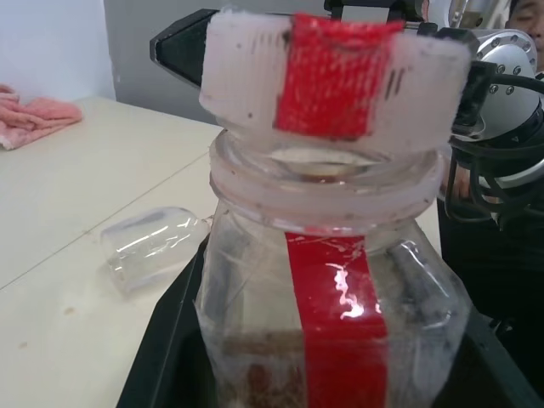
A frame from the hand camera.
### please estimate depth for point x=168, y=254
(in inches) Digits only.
12.2

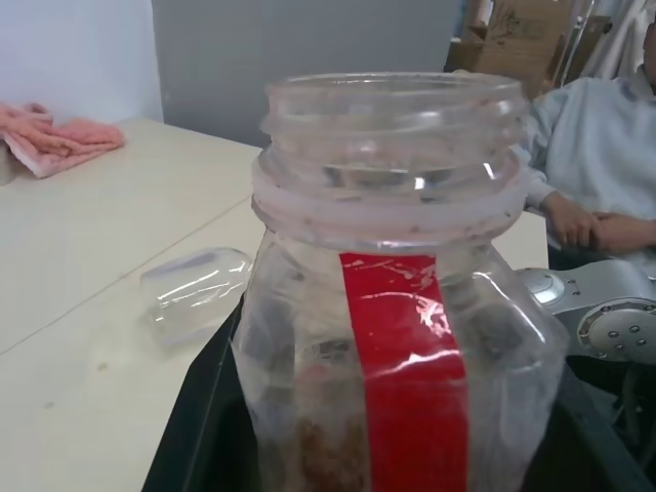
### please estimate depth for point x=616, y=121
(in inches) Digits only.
32.7

